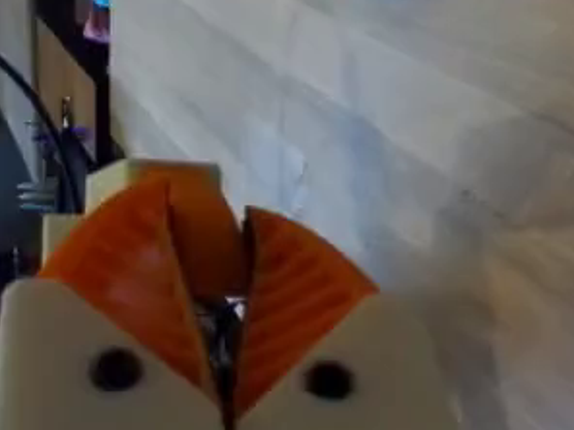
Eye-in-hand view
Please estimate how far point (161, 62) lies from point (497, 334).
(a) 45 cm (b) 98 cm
(a)
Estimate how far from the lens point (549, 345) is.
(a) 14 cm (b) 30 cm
(b)
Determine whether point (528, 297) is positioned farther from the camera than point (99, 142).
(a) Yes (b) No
(b)
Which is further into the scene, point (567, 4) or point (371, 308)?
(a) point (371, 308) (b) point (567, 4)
(b)
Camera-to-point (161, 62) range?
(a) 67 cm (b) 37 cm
(a)
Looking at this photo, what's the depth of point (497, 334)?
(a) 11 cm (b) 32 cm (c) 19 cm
(b)
